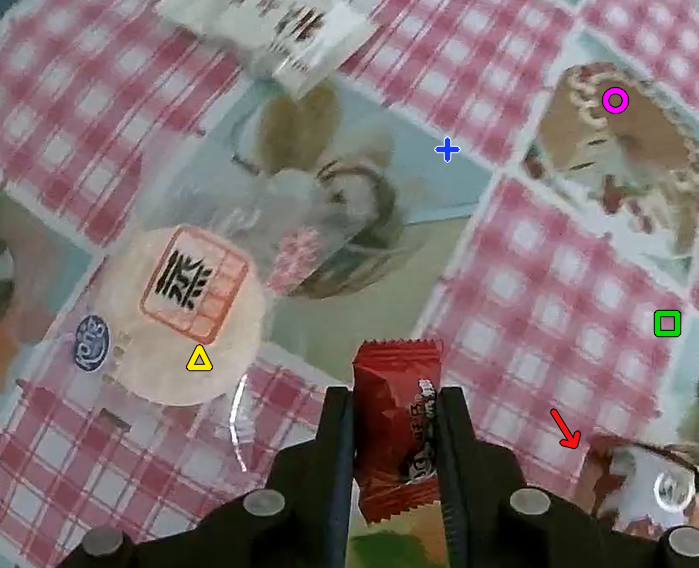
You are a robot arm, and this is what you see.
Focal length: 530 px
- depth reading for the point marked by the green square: 0.232 m
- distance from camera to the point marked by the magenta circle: 0.255 m
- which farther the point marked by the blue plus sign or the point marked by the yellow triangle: The point marked by the blue plus sign
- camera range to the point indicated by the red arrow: 0.209 m
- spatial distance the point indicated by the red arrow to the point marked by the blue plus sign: 0.145 m
